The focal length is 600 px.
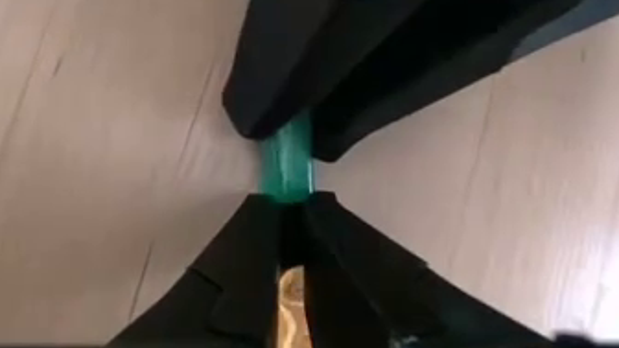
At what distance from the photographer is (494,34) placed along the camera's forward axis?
0.096 meters

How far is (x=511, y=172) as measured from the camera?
0.458 ft

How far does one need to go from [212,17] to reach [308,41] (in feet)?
0.083

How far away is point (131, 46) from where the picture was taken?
0.305ft

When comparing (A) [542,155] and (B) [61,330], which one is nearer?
(B) [61,330]

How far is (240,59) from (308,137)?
0.069 ft

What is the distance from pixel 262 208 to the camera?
0.316ft

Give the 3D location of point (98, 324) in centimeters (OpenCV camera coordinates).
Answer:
(-3.4, 2.4, 9.3)

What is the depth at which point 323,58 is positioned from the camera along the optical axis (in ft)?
0.284

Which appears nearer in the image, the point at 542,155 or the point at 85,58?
the point at 85,58

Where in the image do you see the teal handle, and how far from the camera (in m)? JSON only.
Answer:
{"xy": [284, 166], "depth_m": 0.107}

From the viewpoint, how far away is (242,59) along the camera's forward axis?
95mm

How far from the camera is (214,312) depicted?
6.4 centimetres

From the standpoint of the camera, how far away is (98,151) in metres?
0.092

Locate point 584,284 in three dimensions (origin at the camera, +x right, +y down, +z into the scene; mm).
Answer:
(65, 26, 154)

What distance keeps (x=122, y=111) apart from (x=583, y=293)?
0.118m

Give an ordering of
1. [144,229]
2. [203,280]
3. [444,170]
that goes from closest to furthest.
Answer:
[203,280] → [144,229] → [444,170]

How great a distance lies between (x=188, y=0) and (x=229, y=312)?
0.185 feet
